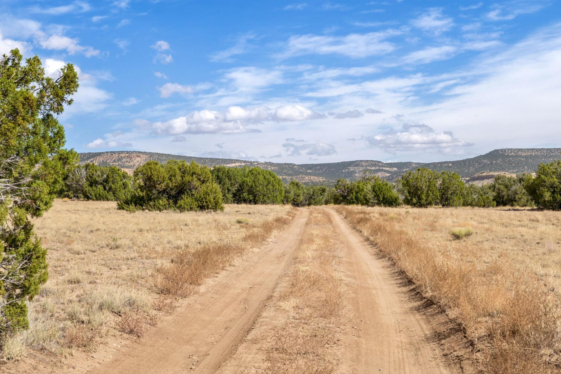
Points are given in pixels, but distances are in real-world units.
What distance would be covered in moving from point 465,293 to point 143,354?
718 cm

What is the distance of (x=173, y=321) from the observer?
33.0ft

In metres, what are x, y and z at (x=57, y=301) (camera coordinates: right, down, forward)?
(-5.14, 2.67, 10.48)

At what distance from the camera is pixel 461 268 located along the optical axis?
12.7 metres

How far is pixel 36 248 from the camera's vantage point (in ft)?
25.0

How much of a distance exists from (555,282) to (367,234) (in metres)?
14.8

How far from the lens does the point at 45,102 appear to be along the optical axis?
8.07 m

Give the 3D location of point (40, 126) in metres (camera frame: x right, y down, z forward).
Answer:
(-4.06, -1.04, 7.72)

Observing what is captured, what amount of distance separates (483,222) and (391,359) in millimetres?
33287

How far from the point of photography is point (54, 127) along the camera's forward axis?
810cm

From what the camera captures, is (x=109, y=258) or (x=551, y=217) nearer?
(x=109, y=258)

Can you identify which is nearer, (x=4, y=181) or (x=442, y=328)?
(x=4, y=181)

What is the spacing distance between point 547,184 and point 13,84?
6533 centimetres

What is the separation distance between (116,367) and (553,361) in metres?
6.94

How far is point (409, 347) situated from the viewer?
8236 millimetres

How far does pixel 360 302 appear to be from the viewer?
449 inches

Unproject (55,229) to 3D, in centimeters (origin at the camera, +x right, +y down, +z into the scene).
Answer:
(-1344, 257, 2712)

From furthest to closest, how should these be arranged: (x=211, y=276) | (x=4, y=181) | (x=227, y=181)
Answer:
(x=227, y=181) → (x=211, y=276) → (x=4, y=181)

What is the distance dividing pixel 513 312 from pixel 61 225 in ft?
94.3

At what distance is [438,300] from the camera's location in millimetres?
10639

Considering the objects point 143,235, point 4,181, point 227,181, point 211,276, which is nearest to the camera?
point 4,181

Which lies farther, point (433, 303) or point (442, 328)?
point (433, 303)

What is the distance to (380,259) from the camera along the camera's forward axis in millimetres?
18436
